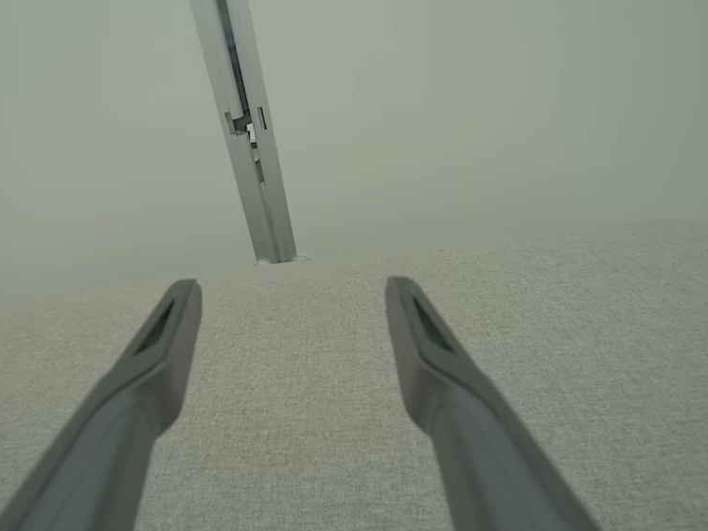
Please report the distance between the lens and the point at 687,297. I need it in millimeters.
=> The depth of the point at 687,297 is 371 mm.
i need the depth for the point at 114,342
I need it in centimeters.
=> The distance from the camera to the point at 114,342 is 38.7 cm.
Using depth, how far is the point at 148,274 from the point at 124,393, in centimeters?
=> From the point at 148,274 to the point at 124,393 it is 83.5 cm.
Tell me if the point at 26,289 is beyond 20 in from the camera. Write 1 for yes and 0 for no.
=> 1
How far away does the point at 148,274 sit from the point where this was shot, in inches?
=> Relative to the camera, the point at 148,274 sits at a depth of 32.7 in.
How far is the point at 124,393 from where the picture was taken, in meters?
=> The estimated depth of the point at 124,393 from the camera is 0.072 m.
